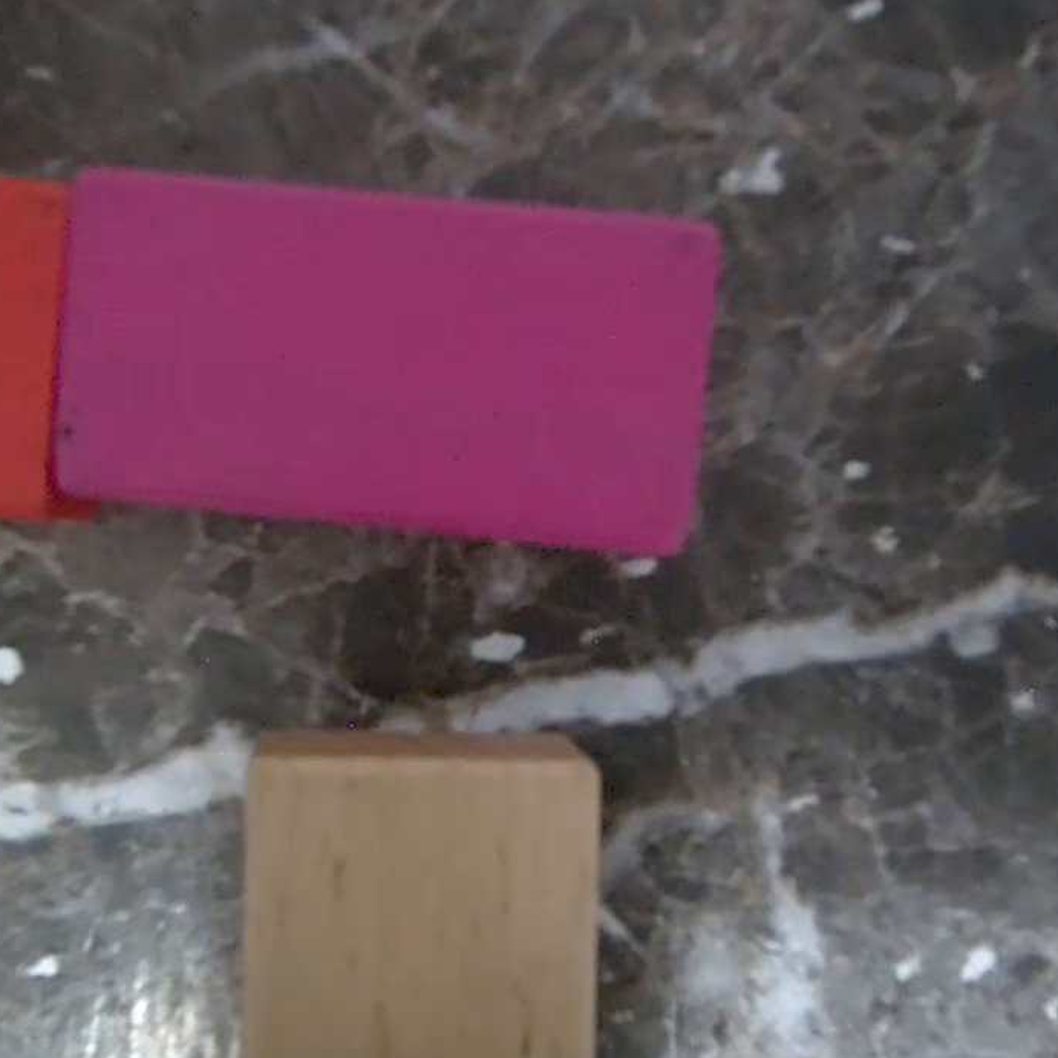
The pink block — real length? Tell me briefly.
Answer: 2.3 inches.
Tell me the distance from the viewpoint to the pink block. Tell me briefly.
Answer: 3.8 inches or so.
